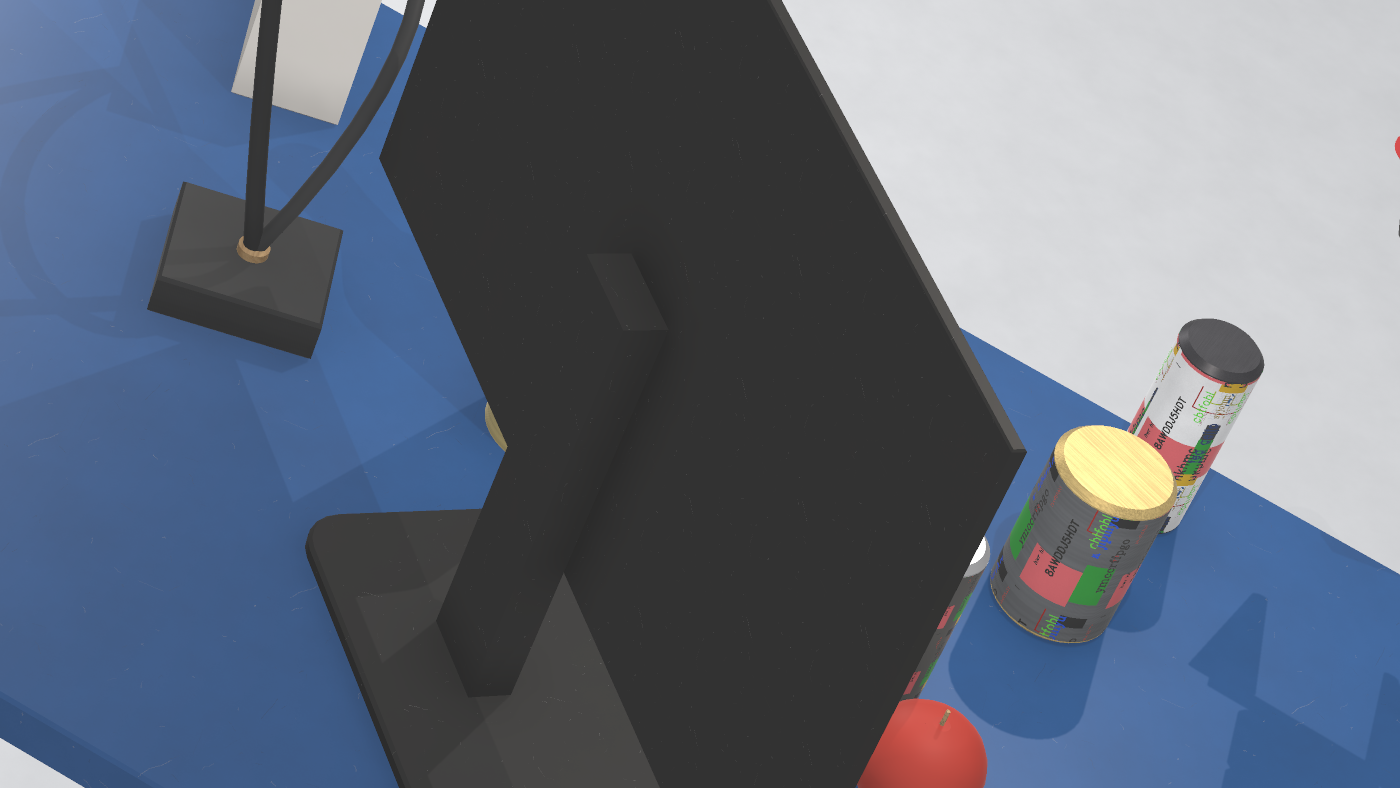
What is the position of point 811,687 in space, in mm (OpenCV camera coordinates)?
(52, 137, 2167)

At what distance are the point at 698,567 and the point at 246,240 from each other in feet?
1.519

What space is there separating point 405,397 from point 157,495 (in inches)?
7.19

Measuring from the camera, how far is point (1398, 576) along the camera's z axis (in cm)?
278.6

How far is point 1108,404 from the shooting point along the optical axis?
3806 mm

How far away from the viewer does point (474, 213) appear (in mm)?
2486

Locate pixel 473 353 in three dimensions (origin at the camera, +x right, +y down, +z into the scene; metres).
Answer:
(-0.122, -0.022, 2.491)

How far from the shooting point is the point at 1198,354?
104.54 inches

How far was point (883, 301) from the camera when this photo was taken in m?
2.100

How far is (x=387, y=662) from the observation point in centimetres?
244.3

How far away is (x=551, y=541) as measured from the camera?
2.373 metres

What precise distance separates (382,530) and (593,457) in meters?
0.219

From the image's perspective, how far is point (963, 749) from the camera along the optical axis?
2459mm

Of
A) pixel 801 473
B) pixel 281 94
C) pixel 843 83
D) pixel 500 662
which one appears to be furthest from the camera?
pixel 843 83

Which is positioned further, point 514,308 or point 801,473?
point 514,308

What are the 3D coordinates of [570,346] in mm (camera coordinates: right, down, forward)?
(-65, -24, 2326)

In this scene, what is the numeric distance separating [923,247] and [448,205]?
140.3 cm

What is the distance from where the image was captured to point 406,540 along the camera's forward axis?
2.516m

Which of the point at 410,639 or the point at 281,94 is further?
the point at 281,94

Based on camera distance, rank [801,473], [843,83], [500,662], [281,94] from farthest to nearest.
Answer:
[843,83], [281,94], [500,662], [801,473]

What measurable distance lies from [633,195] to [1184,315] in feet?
5.478

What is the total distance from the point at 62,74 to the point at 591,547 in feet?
1.794
